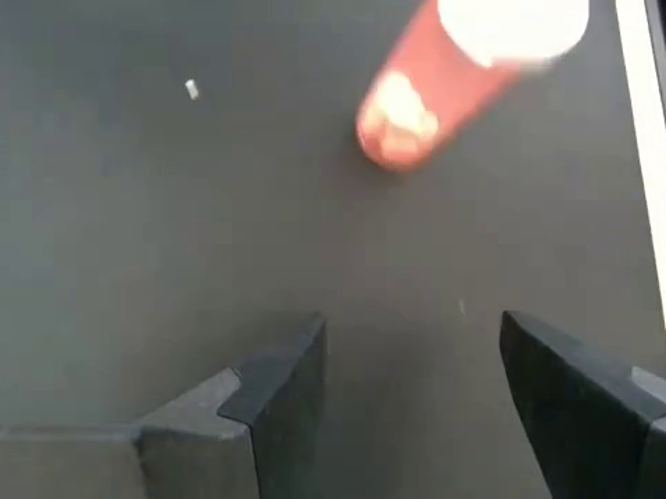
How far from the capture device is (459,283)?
124 mm

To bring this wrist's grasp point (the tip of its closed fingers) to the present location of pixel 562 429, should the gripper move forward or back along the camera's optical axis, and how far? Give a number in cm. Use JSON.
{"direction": "back", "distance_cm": 3.5}

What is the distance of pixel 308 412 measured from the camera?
0.291 ft

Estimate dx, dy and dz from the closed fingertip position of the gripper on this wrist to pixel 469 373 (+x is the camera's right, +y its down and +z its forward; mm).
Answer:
(18, 14, 11)

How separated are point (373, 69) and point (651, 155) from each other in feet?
0.364

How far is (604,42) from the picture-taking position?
0.162 meters

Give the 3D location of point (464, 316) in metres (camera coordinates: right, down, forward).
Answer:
(0.037, 0.019, 0.122)

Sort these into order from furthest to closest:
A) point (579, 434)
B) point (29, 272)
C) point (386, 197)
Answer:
point (386, 197) → point (29, 272) → point (579, 434)

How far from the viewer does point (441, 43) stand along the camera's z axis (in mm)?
83

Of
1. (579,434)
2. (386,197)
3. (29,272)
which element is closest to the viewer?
(579,434)

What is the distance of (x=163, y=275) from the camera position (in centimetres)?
10.3

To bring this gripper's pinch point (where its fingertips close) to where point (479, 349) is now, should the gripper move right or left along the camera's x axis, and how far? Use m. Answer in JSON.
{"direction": "right", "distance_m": 0.022}

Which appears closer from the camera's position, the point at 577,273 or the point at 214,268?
the point at 214,268

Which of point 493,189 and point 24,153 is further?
point 493,189

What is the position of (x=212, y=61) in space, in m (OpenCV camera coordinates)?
(-0.030, -0.048, 0.117)

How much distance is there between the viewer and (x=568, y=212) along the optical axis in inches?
5.53

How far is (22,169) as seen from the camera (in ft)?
0.331

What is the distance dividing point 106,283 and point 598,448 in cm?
9.8

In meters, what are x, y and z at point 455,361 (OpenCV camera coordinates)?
(0.033, 0.030, 0.119)

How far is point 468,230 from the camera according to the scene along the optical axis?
128 mm

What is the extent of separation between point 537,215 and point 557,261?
0.016m

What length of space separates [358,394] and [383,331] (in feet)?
0.055

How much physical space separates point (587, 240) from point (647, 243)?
0.028 m

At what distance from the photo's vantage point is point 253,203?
11.3 cm

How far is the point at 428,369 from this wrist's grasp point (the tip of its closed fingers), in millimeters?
15

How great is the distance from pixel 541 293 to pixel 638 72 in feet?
0.340

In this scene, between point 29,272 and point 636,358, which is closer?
point 29,272
